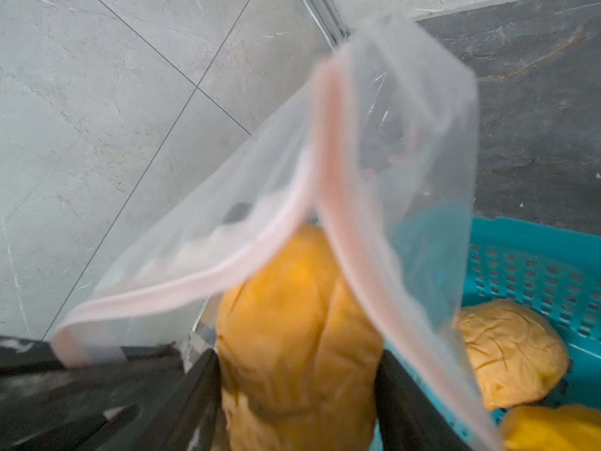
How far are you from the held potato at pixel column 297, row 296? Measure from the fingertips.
1.1 inches
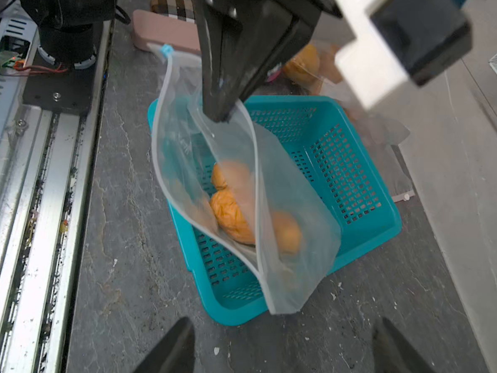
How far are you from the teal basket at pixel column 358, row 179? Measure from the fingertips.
17.1 inches
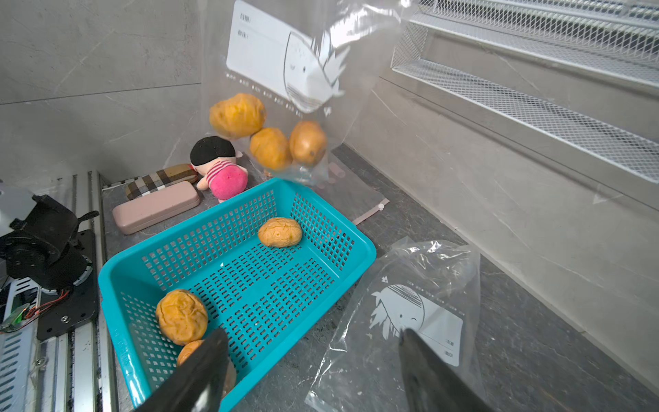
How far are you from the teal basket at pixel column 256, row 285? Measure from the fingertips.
14.6 inches
